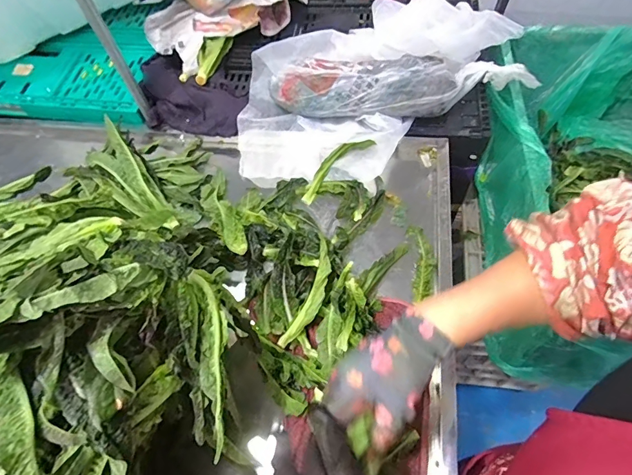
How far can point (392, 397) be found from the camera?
12.68 inches

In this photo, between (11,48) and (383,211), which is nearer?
(383,211)

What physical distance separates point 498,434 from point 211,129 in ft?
3.674

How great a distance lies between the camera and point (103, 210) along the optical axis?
56.9 cm

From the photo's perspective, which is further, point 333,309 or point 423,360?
point 333,309

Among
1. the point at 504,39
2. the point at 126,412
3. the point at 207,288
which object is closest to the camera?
the point at 126,412

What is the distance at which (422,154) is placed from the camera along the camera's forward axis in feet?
2.204

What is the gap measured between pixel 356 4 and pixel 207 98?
16.56 inches

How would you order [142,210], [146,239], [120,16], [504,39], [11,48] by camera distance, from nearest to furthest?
[146,239], [142,210], [504,39], [11,48], [120,16]

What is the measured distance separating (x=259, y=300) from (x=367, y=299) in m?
0.148

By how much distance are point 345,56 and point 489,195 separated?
1.204ft

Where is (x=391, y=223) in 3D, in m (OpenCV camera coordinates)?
(0.118, -0.022, 0.618)

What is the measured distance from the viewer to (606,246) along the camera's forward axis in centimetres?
31.1

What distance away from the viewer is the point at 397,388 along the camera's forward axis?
1.055 feet

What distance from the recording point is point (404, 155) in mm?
686

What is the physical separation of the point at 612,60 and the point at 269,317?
78.3 centimetres

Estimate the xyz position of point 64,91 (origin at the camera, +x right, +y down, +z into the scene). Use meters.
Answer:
(-0.485, -0.281, 0.769)

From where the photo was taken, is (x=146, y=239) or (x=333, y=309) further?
(x=333, y=309)

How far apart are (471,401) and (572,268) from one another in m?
0.985

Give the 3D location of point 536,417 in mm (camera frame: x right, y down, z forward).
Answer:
(607, 497, 1099)

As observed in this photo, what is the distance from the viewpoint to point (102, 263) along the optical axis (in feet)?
1.074

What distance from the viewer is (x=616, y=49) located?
2.368 ft

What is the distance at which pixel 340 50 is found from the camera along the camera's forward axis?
2.406 ft
